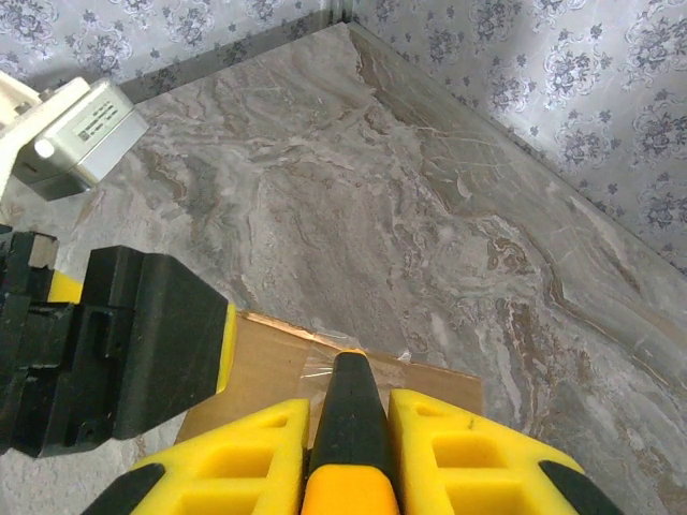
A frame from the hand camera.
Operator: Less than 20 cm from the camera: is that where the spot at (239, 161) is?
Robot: No.
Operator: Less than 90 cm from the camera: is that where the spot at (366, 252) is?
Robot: Yes.
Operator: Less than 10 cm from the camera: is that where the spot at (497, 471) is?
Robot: Yes.
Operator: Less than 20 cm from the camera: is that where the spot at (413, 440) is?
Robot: Yes.
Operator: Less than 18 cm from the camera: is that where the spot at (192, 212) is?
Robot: No.
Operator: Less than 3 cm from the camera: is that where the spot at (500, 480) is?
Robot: No.
